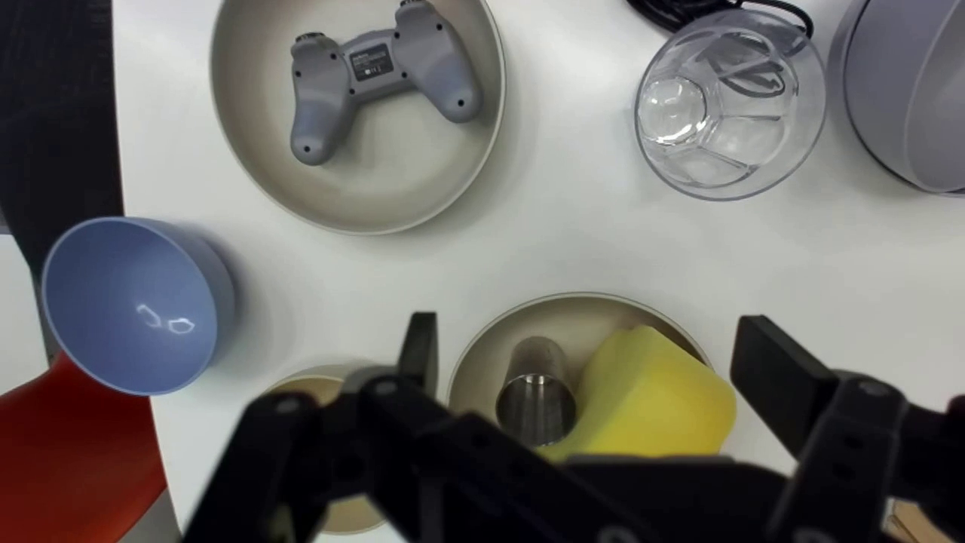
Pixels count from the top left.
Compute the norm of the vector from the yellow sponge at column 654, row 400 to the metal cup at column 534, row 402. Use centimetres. The metal cup at column 534, row 402 lies at a distance from the yellow sponge at column 654, row 400 of about 9.6 centimeters.
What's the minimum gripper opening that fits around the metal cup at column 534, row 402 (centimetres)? A gripper closing on the metal cup at column 534, row 402 needs an opening of about 5.5 centimeters.
